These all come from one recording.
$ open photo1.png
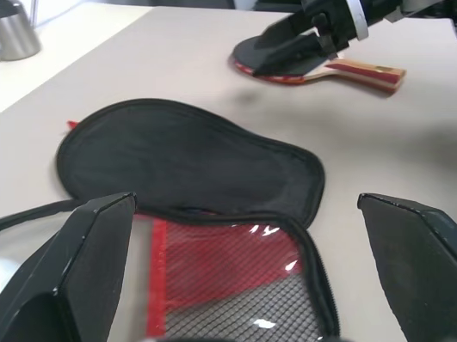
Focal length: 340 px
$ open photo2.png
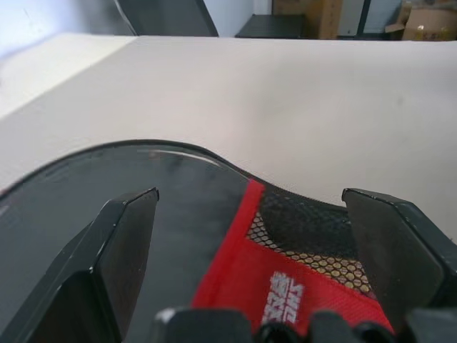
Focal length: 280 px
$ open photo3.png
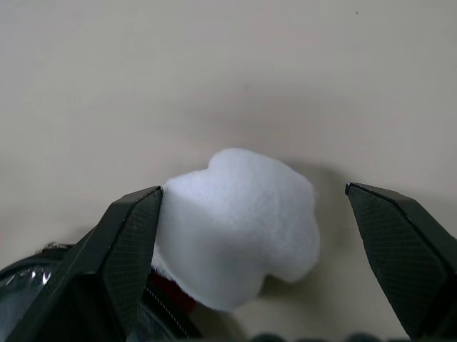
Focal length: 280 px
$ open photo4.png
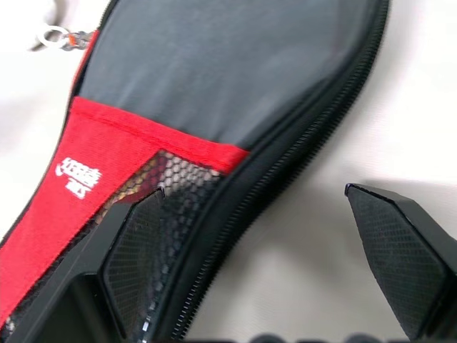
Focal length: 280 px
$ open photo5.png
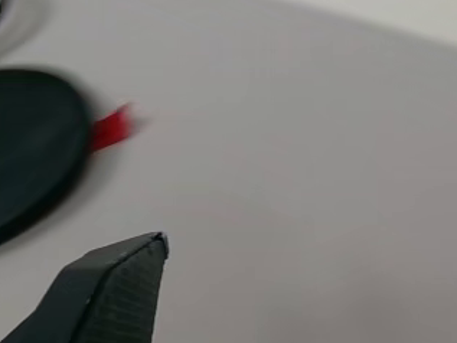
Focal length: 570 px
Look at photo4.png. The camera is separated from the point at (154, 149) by 5.0 inches.
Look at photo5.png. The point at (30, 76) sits 15.0 inches from the camera.
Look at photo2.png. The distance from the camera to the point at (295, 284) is 5.3 inches.
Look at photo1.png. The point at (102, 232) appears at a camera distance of 3.0 inches.
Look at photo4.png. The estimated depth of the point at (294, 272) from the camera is 4.2 inches.
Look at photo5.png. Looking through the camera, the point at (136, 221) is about 11.3 inches away.
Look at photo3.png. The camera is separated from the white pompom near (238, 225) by 3.6 inches.
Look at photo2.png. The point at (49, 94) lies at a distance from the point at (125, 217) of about 16.2 inches.
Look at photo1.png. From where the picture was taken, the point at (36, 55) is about 24.0 inches away.
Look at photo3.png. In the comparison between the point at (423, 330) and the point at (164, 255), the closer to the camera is the point at (423, 330).
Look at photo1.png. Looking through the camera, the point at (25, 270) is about 2.4 inches away.
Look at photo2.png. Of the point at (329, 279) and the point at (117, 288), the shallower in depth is the point at (117, 288).
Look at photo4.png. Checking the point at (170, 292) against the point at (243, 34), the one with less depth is the point at (170, 292).
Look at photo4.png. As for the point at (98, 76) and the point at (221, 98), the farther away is the point at (98, 76).
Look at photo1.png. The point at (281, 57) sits 14.7 inches from the camera.
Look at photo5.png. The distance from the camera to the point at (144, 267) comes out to 3.7 inches.
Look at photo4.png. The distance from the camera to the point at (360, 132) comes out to 4.3 inches.
